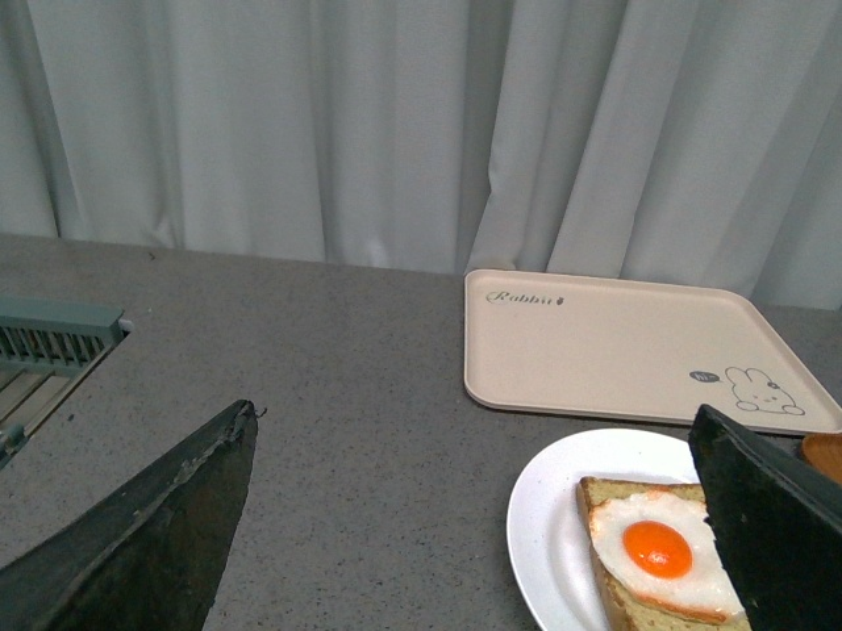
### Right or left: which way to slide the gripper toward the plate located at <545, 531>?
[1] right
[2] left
[1] right

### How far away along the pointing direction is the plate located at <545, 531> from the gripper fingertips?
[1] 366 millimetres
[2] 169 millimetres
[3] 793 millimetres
[2] 169 millimetres

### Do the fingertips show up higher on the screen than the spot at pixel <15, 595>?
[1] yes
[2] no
[1] yes

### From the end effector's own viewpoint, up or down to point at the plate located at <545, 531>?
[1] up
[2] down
[2] down

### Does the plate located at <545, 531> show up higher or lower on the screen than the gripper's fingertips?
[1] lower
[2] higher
[1] lower

